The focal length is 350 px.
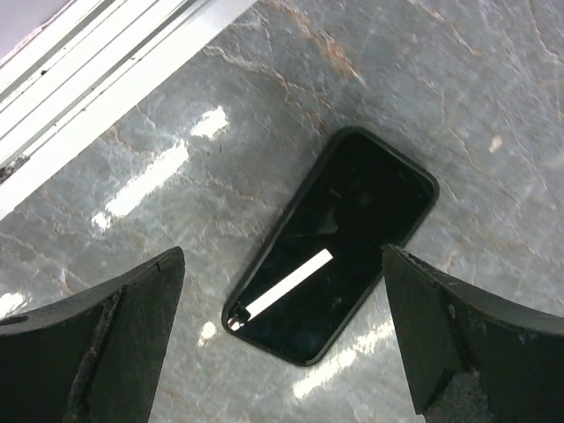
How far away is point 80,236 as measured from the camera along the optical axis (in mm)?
205

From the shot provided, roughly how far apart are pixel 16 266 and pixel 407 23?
27.0cm

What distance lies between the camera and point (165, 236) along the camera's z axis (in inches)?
8.28

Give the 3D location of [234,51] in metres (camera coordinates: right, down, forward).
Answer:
(-0.028, -0.088, 0.187)

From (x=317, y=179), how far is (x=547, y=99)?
0.152 meters

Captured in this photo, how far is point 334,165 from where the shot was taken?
0.197 m

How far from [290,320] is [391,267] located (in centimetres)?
10.4

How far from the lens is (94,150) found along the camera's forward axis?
19.3cm

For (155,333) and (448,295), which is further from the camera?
(155,333)

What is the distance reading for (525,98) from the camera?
0.208 metres

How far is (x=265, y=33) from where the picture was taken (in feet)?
0.609

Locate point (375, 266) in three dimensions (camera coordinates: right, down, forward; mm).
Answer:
(56, 34, 217)

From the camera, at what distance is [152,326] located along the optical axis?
0.116 meters

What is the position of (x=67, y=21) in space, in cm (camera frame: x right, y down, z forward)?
(-11.9, -10.4, 18.5)

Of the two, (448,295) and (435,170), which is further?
(435,170)

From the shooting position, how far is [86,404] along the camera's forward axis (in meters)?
0.079

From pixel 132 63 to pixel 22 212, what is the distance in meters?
0.108

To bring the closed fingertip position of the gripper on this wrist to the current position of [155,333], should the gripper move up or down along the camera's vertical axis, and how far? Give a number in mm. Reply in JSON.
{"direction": "down", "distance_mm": 23}

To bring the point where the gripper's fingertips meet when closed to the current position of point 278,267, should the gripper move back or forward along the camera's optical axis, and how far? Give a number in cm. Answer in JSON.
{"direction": "forward", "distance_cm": 6.2}

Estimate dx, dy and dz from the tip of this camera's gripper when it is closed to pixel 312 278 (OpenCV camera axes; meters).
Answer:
(0.017, 0.023, 0.066)

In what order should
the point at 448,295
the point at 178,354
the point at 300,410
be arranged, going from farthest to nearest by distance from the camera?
the point at 300,410, the point at 178,354, the point at 448,295

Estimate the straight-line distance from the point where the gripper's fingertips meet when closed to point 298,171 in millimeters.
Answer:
73

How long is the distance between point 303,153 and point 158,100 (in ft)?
0.284

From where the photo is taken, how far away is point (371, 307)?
23.8 cm

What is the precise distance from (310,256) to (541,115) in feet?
0.553

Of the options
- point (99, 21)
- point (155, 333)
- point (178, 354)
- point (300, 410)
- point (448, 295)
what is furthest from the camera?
point (300, 410)
